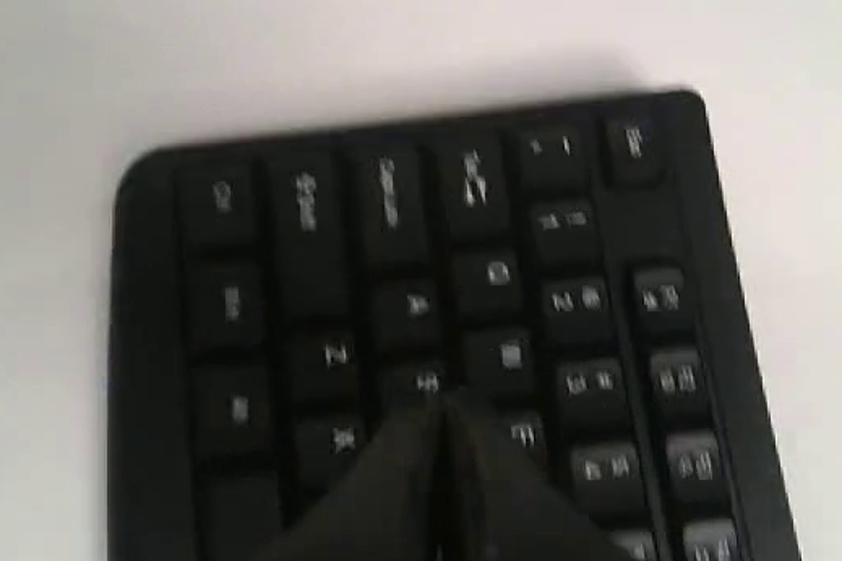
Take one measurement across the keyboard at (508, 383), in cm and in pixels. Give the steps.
Physical size ≈ 14.2 cm
Opposite edges: (109, 383), (760, 383)
Apparent size = 760 − 109 = 651 px
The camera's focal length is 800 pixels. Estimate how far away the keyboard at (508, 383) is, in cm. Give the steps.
Distance = focal length × physical size ÷ apparent size = 800 × 14.2 ÷ 651 = 17.5 cm
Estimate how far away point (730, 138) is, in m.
0.20
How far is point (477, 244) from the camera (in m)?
0.18
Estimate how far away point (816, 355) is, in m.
0.19
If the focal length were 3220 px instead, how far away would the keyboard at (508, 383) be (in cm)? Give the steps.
Distance = focal length × physical size ÷ apparent size = 3220 × 14.2 ÷ 651 = 70.2 cm
